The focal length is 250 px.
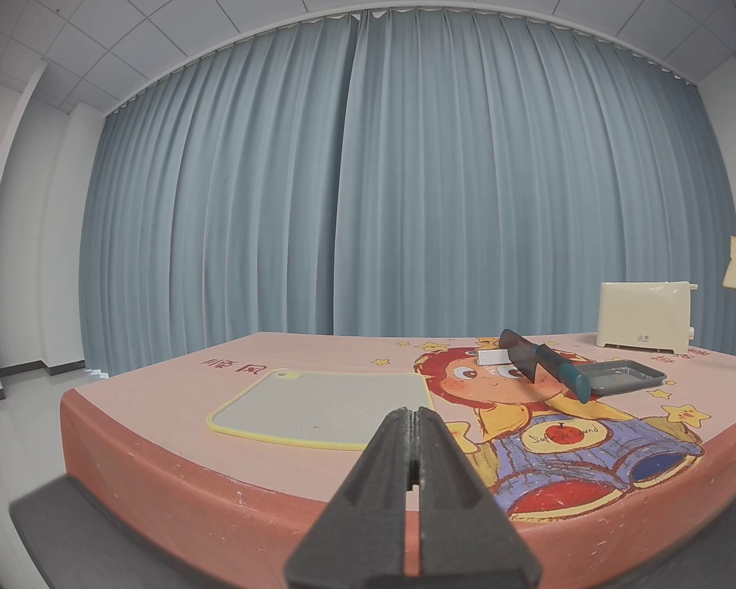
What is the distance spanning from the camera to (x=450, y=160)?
1.095 meters

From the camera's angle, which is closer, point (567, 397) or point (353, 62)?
point (567, 397)

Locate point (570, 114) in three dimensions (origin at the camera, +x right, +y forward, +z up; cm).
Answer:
(113.2, 93.1, 104.9)

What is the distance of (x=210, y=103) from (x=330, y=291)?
1686 mm

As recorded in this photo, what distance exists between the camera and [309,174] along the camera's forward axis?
4.038ft

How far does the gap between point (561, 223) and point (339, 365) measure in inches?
50.36

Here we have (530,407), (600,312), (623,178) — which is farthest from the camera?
(623,178)

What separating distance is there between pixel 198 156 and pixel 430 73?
1.561 metres

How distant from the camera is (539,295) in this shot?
1016mm

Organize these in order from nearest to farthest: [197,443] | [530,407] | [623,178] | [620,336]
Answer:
[197,443] → [530,407] → [620,336] → [623,178]

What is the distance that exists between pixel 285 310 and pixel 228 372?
34.90 inches

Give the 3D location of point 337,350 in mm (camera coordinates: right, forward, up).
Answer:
(-68, 556, -125)

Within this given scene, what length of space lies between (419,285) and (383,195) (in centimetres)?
46.7

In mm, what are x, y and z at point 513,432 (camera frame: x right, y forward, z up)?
(140, 203, -140)

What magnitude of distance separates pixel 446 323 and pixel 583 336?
63.3 centimetres

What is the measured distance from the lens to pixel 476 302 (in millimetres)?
1095

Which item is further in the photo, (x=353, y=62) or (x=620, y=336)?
(x=353, y=62)

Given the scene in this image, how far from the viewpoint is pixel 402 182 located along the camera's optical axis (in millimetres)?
1162

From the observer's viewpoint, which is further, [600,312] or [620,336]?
[600,312]

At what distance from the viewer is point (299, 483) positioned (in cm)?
16.4

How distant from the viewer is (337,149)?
119.6cm

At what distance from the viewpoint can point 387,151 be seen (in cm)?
114.9

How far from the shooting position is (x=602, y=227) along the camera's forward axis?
952 mm
